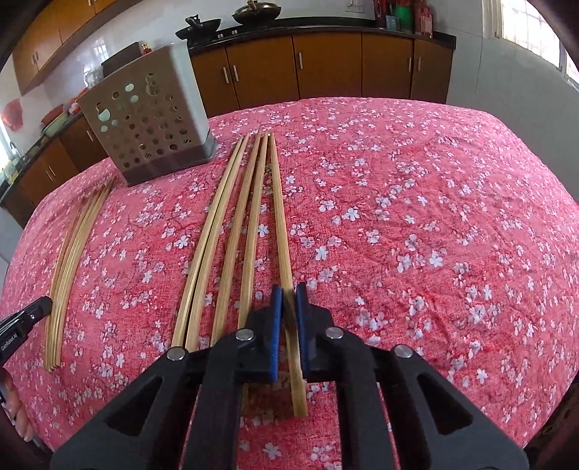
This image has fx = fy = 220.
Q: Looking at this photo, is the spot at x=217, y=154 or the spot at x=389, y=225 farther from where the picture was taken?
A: The spot at x=217, y=154.
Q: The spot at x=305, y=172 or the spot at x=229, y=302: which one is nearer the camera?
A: The spot at x=229, y=302.
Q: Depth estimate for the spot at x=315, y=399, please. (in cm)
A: 9.2cm.
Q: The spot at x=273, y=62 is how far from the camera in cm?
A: 100.3cm.
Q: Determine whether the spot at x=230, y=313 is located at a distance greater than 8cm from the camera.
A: Yep.
